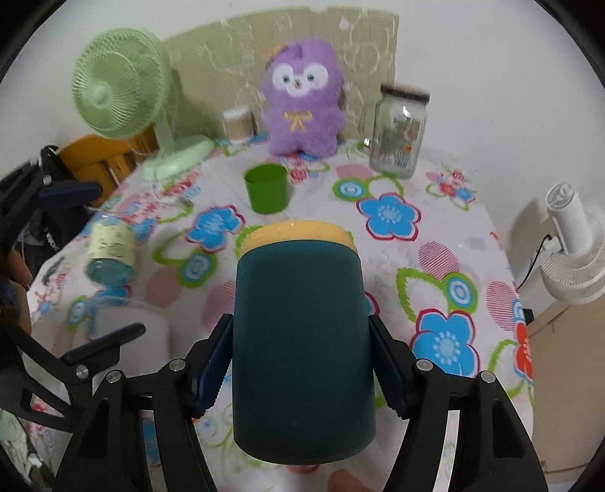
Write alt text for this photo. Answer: A black gripper grasps a dark teal container above a flowery tablecloth, with a purple plush toy and a green fan behind it.
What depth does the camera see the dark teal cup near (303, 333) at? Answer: It's 3.3 inches away.
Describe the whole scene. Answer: A black gripper holds a dark teal, rounded container over a table with a floral cloth. Toward the back of the table are a pale green fan, a small green cup, a purple plush toy and a clear glass jar with a dark lid. A white fan is off to the right, and part of another black gripper shows at the left.
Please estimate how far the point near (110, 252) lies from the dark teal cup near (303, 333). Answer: 9.2 inches
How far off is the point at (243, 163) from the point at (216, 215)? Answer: roughly 5.5 inches
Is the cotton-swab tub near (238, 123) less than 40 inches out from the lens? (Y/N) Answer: Y.
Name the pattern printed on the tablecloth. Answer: Colourful flowers and circles
